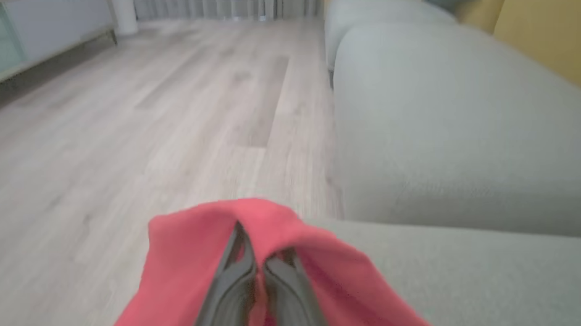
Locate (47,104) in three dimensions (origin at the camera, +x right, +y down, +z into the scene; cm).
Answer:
(-133.2, -33.2, 154.7)

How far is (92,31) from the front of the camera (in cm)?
218.7

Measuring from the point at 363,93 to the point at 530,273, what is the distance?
1.897 ft

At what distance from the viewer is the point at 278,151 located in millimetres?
1186

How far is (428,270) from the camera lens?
1.012 feet

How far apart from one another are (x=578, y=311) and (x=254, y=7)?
11.815 feet

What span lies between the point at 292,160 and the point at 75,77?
5.587ft

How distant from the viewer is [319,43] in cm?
248.7

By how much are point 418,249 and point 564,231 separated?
317mm

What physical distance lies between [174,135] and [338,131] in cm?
70.7

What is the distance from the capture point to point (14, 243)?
756 millimetres

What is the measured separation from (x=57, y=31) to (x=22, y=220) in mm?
1586

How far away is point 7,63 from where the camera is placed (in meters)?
1.512

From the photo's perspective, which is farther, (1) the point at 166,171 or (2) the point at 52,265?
(1) the point at 166,171

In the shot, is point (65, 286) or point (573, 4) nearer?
point (65, 286)

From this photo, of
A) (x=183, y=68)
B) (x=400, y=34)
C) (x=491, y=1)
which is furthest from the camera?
(x=183, y=68)

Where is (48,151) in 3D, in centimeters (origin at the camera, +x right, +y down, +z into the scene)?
(-100.8, -5.3, 115.6)

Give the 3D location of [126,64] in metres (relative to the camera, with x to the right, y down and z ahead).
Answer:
(-1.160, -0.706, 2.105)

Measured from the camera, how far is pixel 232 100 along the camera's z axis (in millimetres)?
1588

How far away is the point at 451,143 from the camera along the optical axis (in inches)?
21.49

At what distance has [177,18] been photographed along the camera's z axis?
11.306ft

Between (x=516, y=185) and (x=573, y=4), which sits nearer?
(x=516, y=185)

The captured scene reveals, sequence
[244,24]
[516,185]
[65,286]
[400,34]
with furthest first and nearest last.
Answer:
[244,24], [400,34], [65,286], [516,185]
